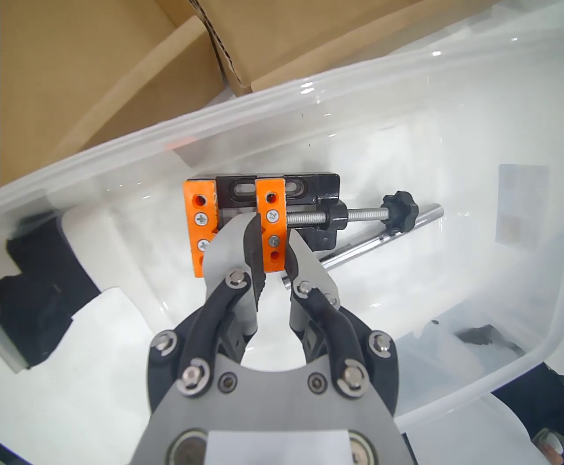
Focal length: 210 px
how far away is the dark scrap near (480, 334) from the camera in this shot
15.6 centimeters.
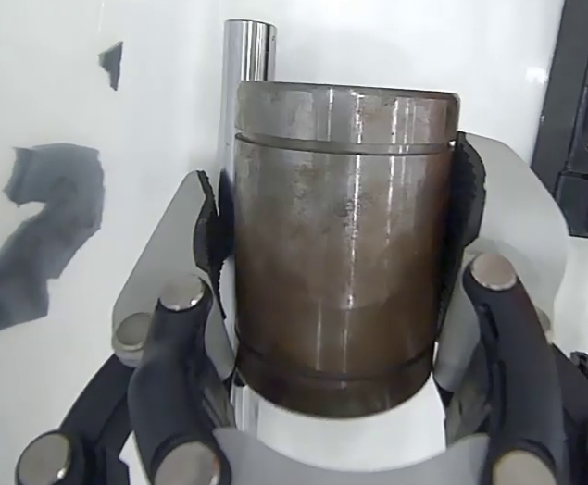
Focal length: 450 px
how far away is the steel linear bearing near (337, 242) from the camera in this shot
9.1 centimeters.
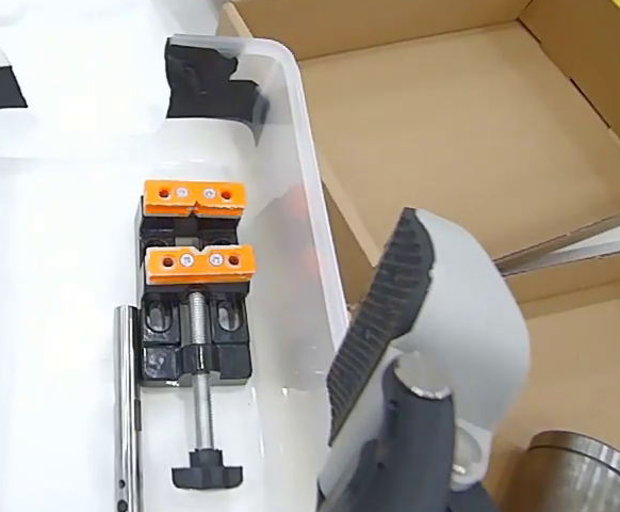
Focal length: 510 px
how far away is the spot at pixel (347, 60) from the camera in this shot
42.5 centimeters.
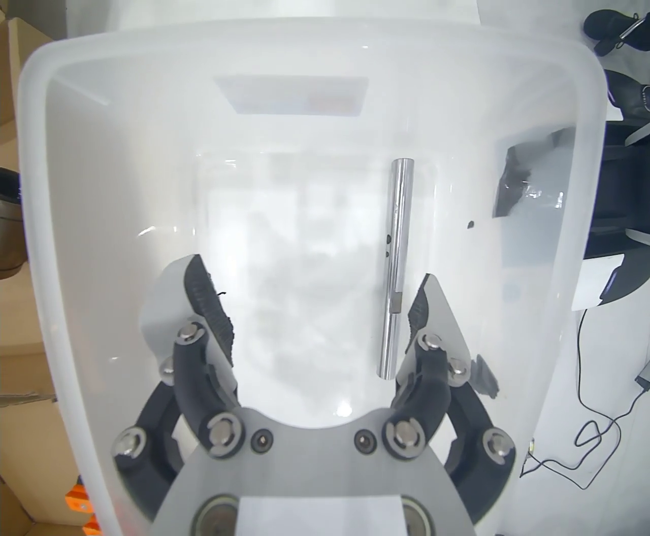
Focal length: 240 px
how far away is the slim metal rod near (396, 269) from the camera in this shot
17.2 centimeters.
